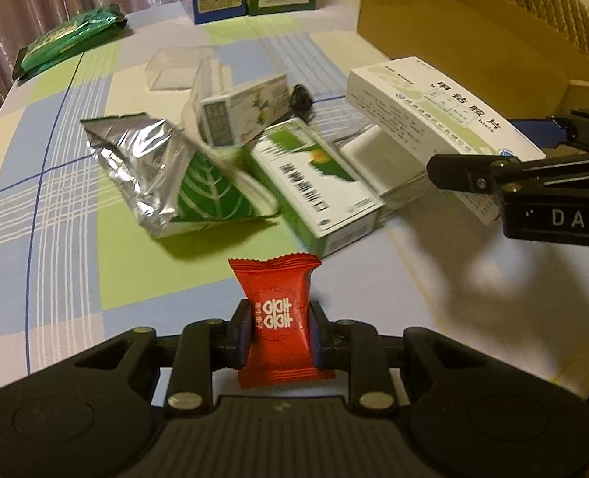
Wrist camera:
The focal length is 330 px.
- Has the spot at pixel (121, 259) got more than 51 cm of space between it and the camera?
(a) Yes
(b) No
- b
